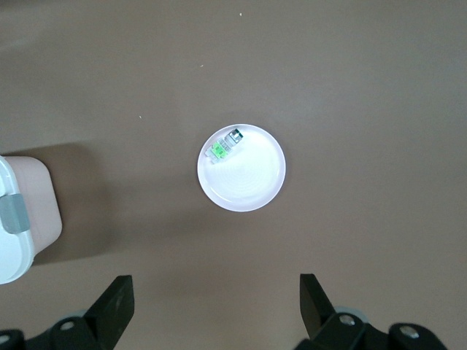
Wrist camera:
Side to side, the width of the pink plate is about 187 millimeters.
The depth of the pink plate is 608 millimeters.
